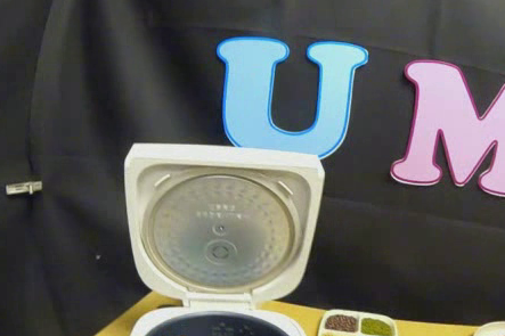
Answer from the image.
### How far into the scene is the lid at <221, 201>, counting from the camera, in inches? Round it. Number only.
17

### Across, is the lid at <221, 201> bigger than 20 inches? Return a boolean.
false

